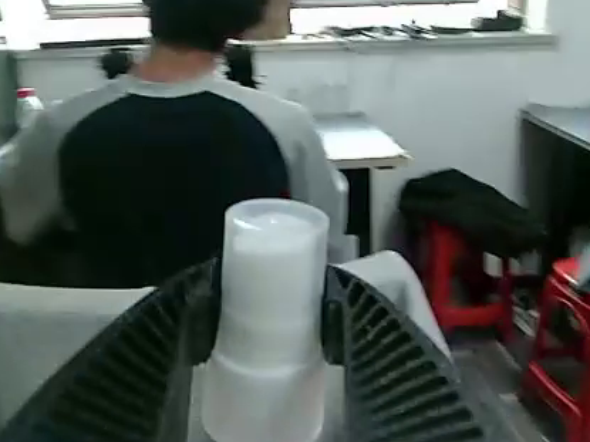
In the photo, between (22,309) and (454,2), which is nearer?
(22,309)

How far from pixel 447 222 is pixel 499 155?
1.622 feet

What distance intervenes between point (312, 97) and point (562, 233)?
1044 mm

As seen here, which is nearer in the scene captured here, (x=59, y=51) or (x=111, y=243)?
(x=111, y=243)

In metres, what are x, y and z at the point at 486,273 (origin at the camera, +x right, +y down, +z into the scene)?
(0.702, 0.192, 2.351)

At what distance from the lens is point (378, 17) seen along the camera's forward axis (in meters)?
2.409

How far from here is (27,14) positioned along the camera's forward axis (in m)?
2.355

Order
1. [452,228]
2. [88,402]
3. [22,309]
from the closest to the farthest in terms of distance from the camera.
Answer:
[88,402] < [22,309] < [452,228]

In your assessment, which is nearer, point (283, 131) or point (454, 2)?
point (283, 131)

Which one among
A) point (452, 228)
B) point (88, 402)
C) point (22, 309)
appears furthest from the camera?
point (452, 228)

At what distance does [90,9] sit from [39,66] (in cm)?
28.3

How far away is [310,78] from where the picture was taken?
235.2cm

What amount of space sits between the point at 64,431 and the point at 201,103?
854 mm

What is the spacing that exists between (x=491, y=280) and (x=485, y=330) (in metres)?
0.182

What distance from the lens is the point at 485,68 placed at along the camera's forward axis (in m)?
2.396

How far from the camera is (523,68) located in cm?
240.6

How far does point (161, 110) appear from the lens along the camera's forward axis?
0.911 m

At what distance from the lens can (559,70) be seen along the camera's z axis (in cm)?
241.6

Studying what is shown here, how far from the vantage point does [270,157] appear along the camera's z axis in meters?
0.942

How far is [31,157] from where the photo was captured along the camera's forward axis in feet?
3.115

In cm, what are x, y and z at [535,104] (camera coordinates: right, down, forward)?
(91.5, -44.4, 244.4)

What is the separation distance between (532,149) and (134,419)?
2.593m

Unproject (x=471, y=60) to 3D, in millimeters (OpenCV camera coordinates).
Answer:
(656, -598, 2384)
